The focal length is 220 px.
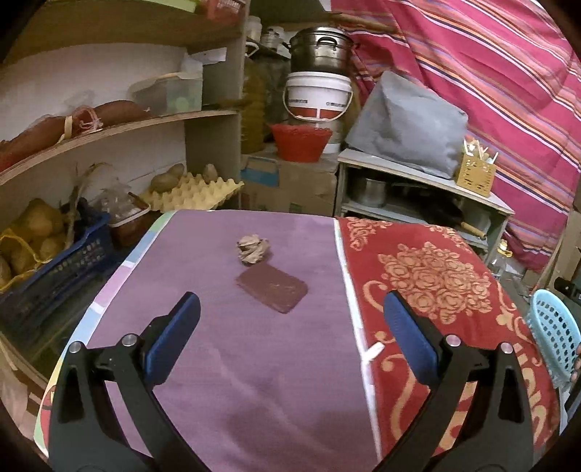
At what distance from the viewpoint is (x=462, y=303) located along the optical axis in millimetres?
266

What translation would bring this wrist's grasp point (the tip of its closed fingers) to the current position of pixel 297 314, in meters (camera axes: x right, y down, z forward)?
(0.008, 0.067, 0.129)

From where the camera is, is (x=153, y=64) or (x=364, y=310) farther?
(x=153, y=64)

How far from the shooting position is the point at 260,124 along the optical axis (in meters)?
0.885

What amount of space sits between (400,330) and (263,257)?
0.278 meters

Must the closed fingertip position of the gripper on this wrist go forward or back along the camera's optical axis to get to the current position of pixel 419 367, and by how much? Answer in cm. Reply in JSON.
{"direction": "back", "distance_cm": 6.6}

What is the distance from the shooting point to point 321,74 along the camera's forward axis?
75.6cm

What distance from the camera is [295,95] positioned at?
857mm

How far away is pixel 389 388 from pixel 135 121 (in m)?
0.593

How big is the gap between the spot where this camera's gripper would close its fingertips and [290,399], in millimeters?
129

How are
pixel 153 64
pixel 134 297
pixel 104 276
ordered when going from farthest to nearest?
1. pixel 153 64
2. pixel 104 276
3. pixel 134 297

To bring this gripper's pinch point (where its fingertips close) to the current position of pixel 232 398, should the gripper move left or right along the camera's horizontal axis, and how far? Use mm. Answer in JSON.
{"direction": "left", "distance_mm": 55}

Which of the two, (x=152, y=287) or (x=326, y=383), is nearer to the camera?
(x=326, y=383)

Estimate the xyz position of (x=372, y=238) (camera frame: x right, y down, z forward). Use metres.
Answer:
(0.157, 0.015, 0.411)

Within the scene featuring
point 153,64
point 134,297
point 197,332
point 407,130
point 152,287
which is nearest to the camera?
point 197,332

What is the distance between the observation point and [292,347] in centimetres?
22.0

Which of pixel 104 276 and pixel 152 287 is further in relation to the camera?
pixel 104 276

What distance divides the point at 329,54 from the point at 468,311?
3.223 feet

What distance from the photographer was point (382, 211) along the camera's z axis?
869mm

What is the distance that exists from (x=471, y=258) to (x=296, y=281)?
0.388 meters

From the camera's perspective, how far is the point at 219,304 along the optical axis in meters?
0.263

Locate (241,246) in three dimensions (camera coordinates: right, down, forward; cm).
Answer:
(-7.2, 2.2, 32.0)

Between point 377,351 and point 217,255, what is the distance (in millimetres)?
270

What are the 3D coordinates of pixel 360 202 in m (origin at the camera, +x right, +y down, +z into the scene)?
(0.291, -0.121, 0.905)

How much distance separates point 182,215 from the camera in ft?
1.448

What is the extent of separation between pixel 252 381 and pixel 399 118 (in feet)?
2.960

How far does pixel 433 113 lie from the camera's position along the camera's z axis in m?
0.631
